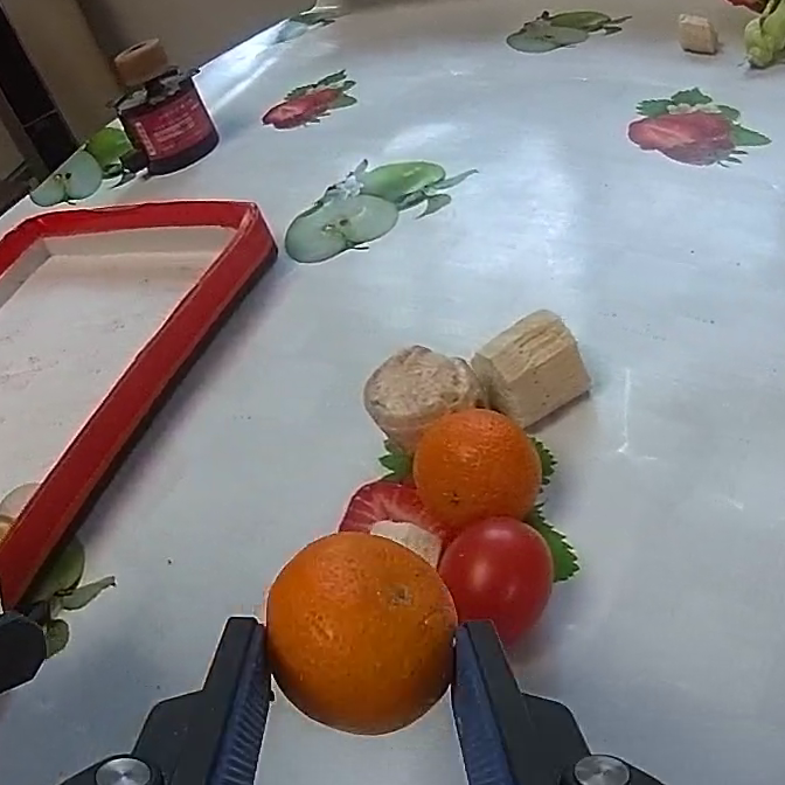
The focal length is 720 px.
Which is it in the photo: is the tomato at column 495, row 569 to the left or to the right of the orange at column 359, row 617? right
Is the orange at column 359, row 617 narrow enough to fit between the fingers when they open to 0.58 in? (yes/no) No
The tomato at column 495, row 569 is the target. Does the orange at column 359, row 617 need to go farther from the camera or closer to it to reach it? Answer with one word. farther
